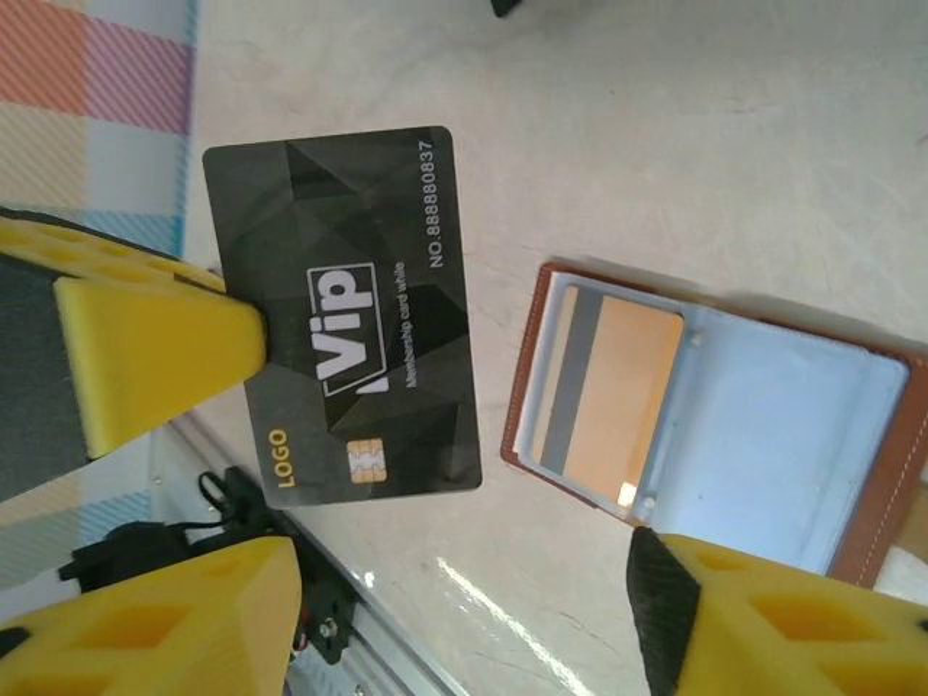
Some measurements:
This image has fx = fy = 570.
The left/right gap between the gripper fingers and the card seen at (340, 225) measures 1 inch left.
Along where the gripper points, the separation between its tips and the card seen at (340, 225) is 2 inches.
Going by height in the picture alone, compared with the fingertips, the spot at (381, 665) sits lower.
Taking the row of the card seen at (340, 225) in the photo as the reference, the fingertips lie below it.
